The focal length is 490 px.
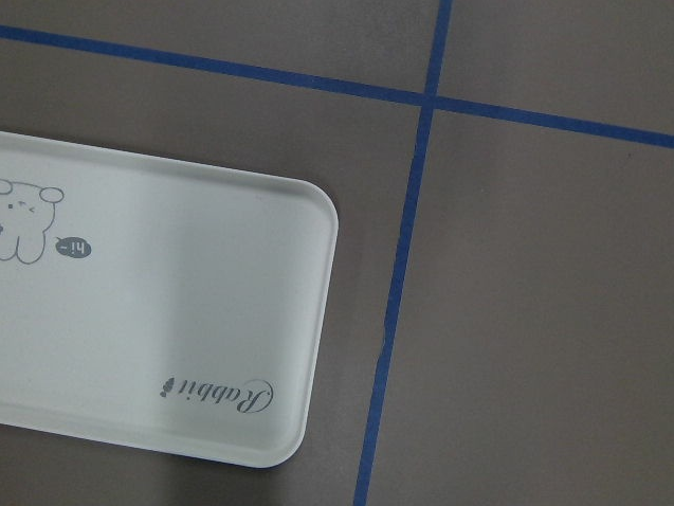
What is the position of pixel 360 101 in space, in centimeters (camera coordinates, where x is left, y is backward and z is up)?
(-1.8, -38.6, 12.0)

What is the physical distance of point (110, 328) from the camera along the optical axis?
0.388 metres

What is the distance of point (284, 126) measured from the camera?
386 mm

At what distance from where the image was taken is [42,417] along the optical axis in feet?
1.268

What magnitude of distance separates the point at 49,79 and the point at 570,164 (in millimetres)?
420

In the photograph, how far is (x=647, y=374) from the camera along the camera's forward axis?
38.6 cm

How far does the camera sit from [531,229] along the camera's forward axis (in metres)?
0.385

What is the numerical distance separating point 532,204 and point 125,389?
35.4cm

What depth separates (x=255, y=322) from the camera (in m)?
0.387

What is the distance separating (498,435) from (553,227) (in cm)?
17.1

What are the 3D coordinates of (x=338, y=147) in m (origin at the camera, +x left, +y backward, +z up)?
(-0.001, -0.386, 0.083)

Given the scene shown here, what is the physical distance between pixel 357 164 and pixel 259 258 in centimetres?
10.7

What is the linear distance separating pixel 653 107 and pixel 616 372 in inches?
8.32

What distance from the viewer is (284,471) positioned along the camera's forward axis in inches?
15.31

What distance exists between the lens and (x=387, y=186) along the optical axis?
1.266ft

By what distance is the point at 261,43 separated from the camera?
38.6 centimetres

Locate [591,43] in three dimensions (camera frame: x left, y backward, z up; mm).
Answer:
(-201, -383, 165)

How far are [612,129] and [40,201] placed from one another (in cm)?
45.6
